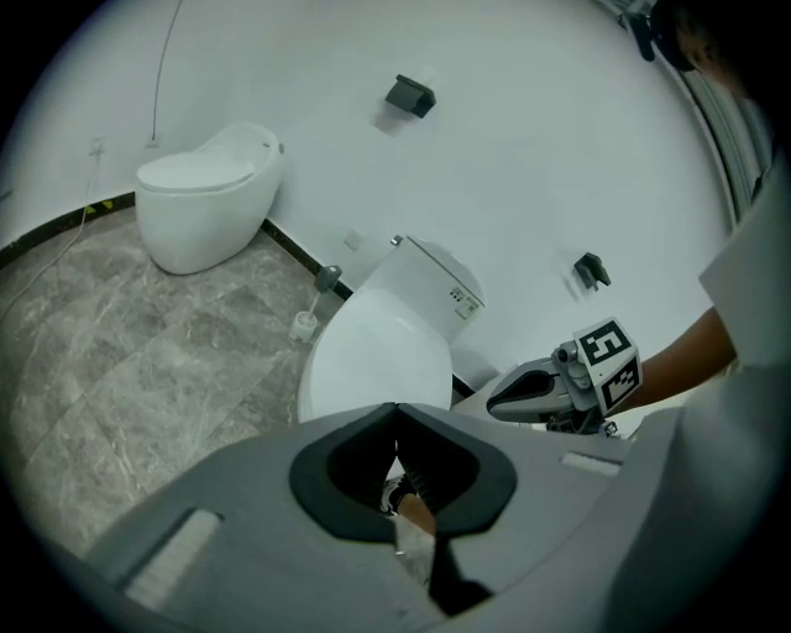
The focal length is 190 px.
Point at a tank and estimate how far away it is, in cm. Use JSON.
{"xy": [422, 273], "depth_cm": 61.3}
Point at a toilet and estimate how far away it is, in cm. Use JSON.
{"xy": [383, 350], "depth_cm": 42.0}
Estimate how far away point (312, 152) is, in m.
0.776
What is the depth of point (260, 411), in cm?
51.7
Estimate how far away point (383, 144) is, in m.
0.692
